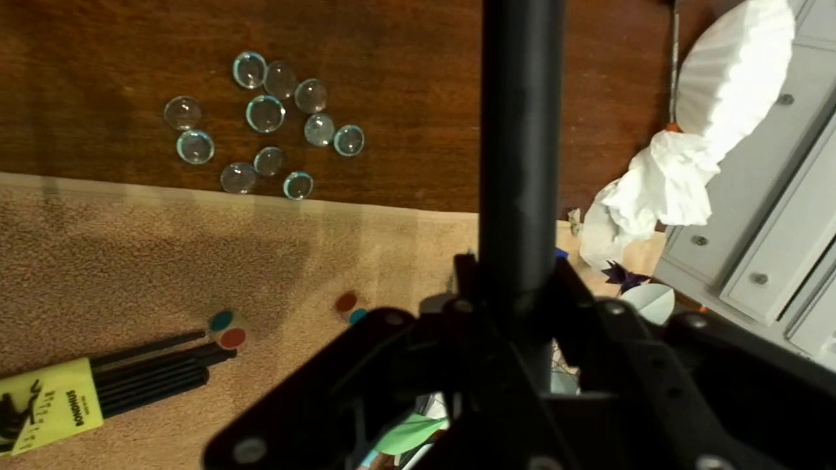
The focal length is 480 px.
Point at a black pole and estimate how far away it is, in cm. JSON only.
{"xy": [520, 21], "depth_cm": 13.1}
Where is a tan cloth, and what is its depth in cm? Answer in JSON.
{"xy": [132, 258], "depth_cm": 26.8}
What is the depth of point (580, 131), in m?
0.438
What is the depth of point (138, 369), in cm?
29.0
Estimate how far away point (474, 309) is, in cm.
12.7
